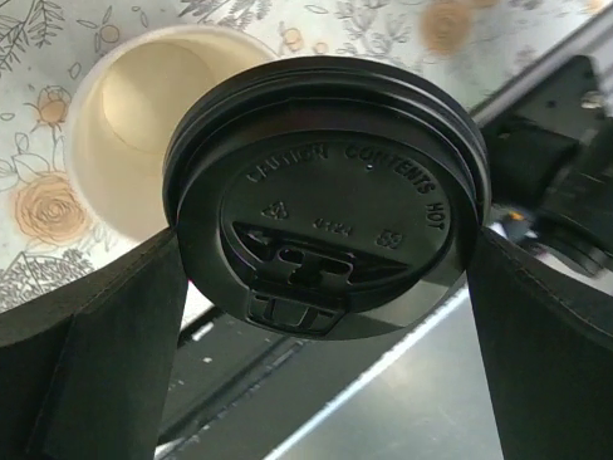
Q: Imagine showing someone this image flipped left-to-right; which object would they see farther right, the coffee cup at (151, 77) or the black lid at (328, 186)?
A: The coffee cup
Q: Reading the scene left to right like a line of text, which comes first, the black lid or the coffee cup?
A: The coffee cup
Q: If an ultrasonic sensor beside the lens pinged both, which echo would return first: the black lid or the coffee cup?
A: The black lid
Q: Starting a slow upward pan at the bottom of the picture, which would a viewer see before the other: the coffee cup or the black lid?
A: The black lid
